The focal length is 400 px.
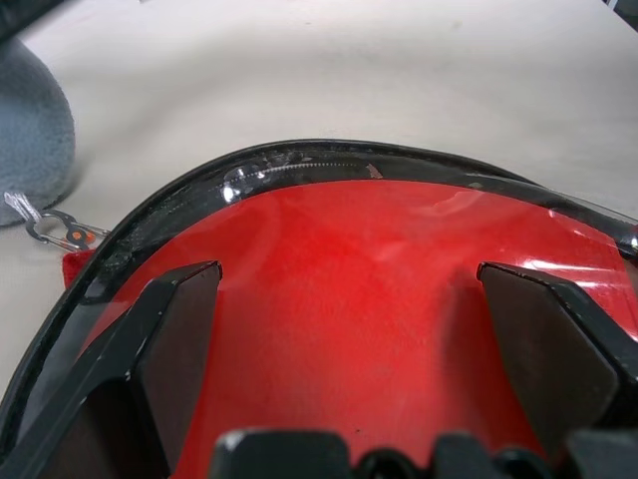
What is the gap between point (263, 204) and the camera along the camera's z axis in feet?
0.417

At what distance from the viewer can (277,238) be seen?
0.390 ft

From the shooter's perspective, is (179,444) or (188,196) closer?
(179,444)

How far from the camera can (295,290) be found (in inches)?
4.27

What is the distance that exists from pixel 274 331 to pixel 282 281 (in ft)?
0.048

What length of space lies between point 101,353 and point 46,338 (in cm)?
5.1

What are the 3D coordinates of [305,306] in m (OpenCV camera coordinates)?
(-0.003, 0.018, 0.106)

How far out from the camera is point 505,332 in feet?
0.300

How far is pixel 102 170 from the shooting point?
16.5 centimetres

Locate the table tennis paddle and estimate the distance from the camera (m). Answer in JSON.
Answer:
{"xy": [379, 299], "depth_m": 0.107}

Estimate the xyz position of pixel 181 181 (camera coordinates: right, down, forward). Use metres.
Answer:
(-0.045, -0.020, 0.129)

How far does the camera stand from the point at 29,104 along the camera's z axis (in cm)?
13.5

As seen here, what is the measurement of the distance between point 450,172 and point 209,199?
0.081 meters

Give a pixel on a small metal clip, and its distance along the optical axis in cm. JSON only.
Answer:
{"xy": [56, 232], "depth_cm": 14.3}

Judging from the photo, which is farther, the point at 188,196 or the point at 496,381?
the point at 188,196

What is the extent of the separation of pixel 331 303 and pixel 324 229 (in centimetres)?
2.5

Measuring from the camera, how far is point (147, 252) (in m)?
0.116

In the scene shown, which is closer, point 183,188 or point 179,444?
point 179,444

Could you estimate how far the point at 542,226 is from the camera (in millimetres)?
120
